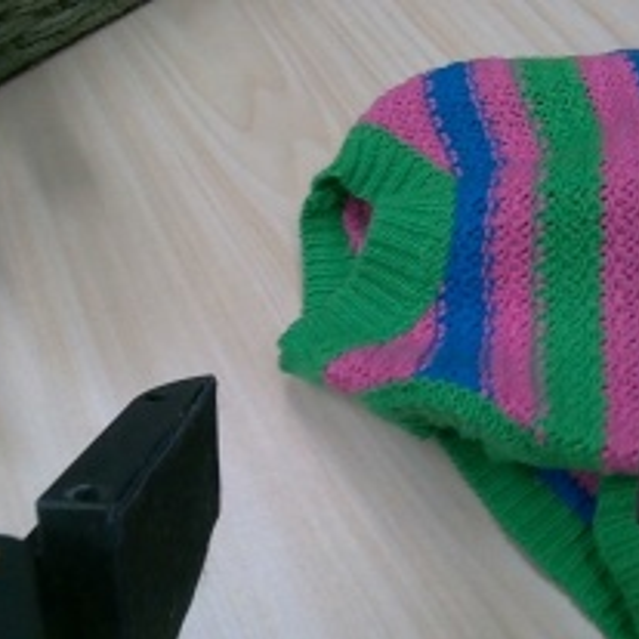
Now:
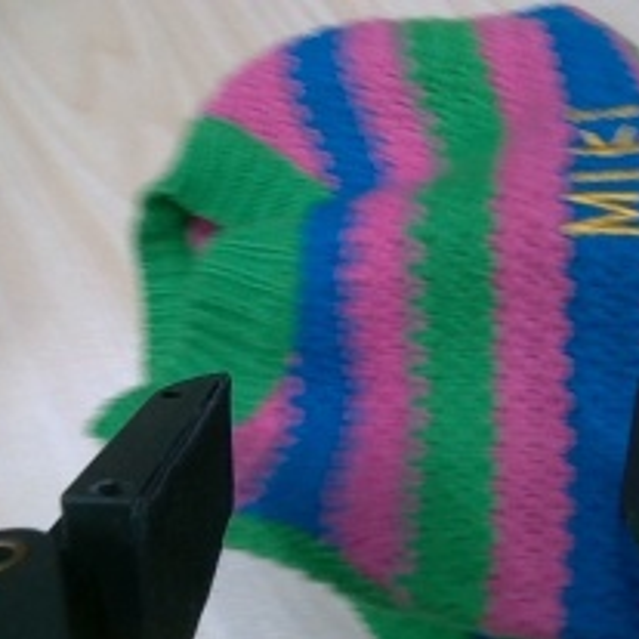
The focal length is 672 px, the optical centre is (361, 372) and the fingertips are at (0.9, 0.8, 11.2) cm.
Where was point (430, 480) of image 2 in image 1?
[552, 369]
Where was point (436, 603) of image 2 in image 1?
[566, 439]
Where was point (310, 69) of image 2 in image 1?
[443, 90]
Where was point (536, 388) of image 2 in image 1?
[631, 301]
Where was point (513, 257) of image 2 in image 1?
[616, 205]
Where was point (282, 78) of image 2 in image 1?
[421, 97]
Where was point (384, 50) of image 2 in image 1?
[502, 76]
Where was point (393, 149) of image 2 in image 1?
[507, 148]
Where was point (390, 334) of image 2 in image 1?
[519, 267]
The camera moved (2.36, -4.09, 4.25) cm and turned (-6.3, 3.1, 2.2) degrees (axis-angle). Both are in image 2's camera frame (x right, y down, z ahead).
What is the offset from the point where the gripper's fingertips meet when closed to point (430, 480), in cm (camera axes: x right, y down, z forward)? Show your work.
In image 1: (552, 369)
Lens distortion: small
With the camera's turn undone = (552, 369) rotated by (6.3, -3.1, -2.2) degrees = (513, 289)
Shift in y = 289 - 480 = -191 px
Pixels from centre = 289 - 372 = -83 px
Depth = (focal length * move down - pixels from centre * move ahead) / shift = (672 * (-4.09) - (-83) * 4.25) / (-191) = (-2748.48 - (-352.75)) / (-191) = -2395.73 / (-191) = 12.5 cm
Right of the camera = (x - centre x) * depth / focal length = (430 - 361) * 12.5 / 672 = 1.3 cm
Down from the camera = (y - centre y) * depth / focal length = (480 - 372) * 12.5 / 672 = 2.0 cm
Offset = (right, down, depth) - fingertips = (1.3, 2.0, 12.5) - (0.9, 0.8, 11.2) = (0.4, 1.2, 1.3) cm
Between the fingers? maybe
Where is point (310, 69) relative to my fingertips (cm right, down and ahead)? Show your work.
In image 1: (443, 90)
Lens distortion: small
With the camera's turn undone = (443, 90) rotated by (6.3, -3.1, -2.2) degrees = (397, -2)
Shift in x = 397 - 310 = 87 px
Pixels from centre = 397 - 361 = 36 px
Depth = (focal length * move right - pixels from centre * move ahead) / shift = (672 * 2.36 - 36 * 4.25) / 87 = (1585.92 - 153) / 87 = 1432.92 / 87 = 16.5 cm
Right of the camera = (x - centre x) * depth / focal length = (310 - 361) * 16.5 / 672 = -1.3 cm
Down from the camera = (y - centre y) * depth / focal length = (69 - 372) * 16.5 / 672 = -7.4 cm
Offset = (right, down, depth) - fingertips = (-1.3, -7.4, 16.5) - (0.9, 0.8, 11.2) = (-2.2, -8.2, 5.3) cm
Between the fingers? no
